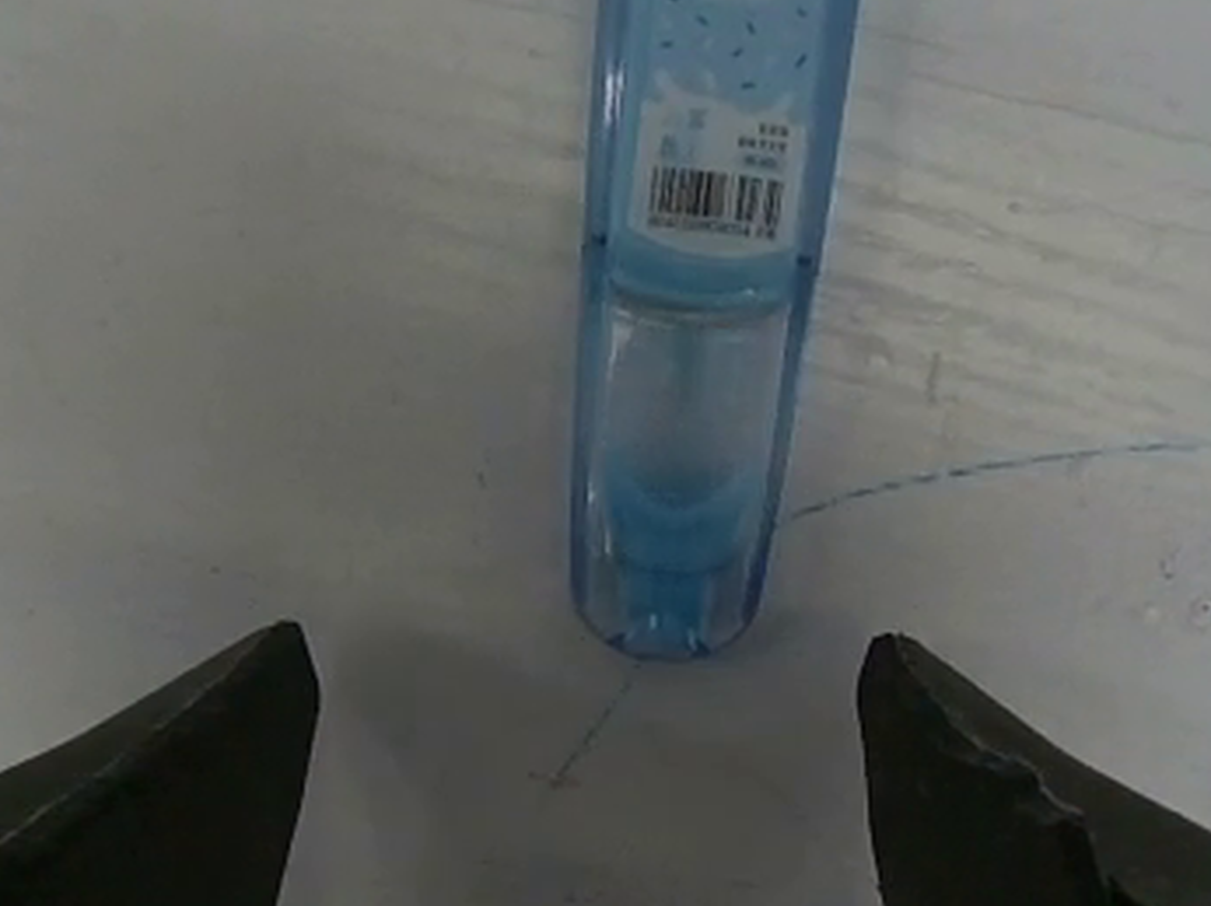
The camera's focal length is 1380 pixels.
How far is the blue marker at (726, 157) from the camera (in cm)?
14.1
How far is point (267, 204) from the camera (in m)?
0.15
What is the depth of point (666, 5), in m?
0.14
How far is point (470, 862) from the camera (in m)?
0.16
